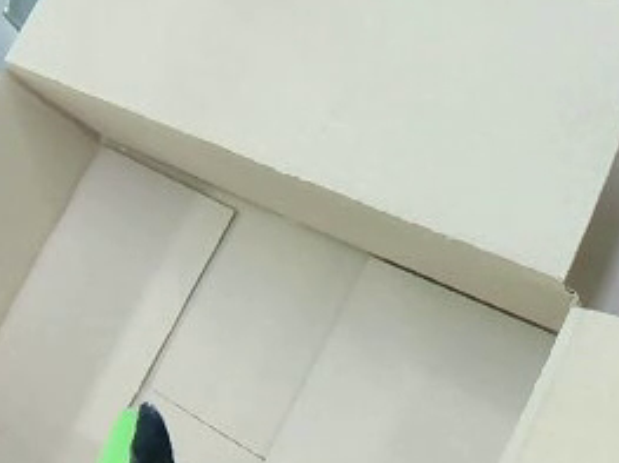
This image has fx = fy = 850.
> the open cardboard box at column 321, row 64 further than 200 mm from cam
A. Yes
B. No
A
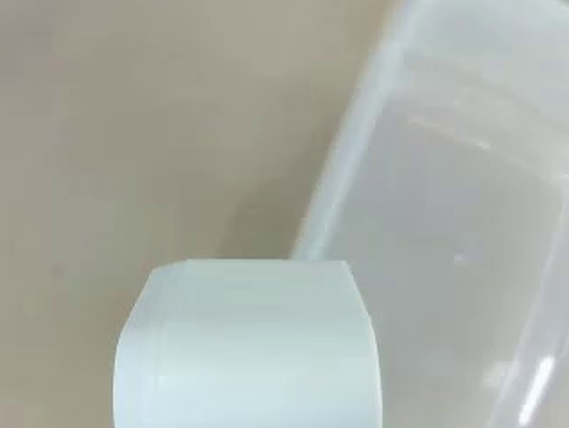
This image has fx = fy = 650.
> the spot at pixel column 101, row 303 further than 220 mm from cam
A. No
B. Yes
B
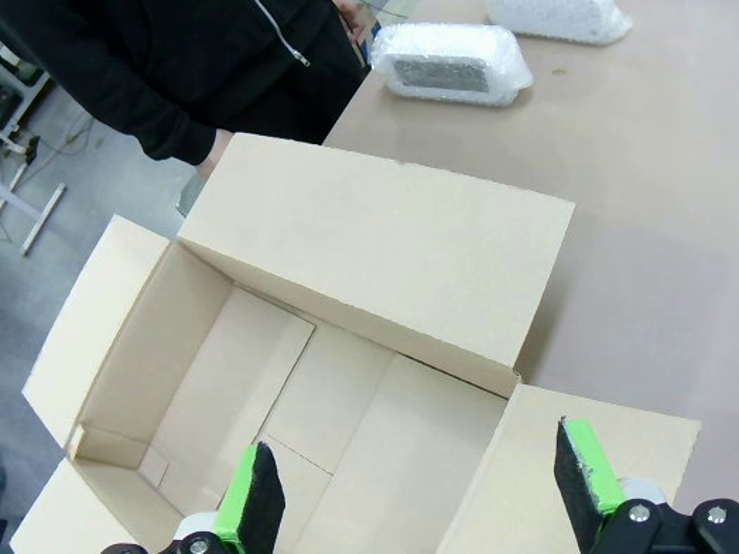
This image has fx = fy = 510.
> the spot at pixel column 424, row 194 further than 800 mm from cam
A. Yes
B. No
B
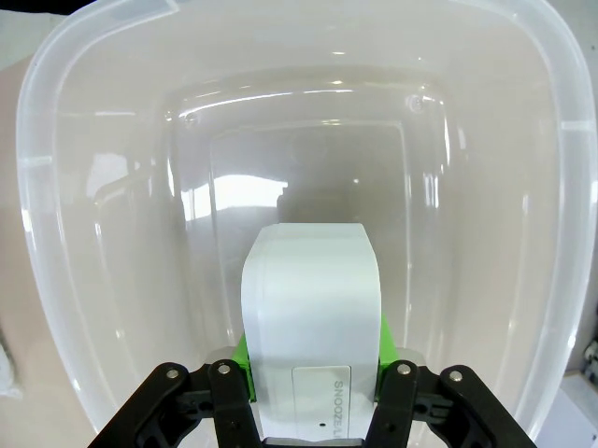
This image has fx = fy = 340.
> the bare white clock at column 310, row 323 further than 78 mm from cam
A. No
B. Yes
B
